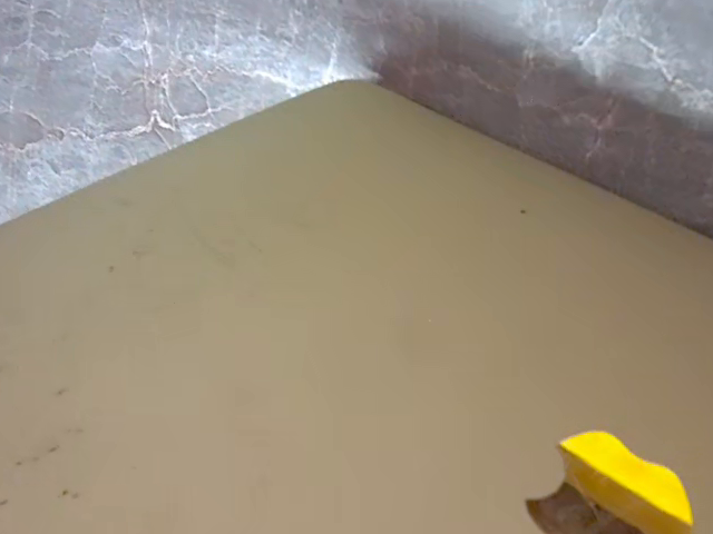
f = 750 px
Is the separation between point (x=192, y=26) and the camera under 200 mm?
No.
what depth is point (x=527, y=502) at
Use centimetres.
The camera is 13.8 cm from point (x=527, y=502).
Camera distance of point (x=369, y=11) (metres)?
0.284 m, roughly.
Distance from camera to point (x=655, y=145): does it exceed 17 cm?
Yes.
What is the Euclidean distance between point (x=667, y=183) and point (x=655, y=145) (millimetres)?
It's about 12 mm.
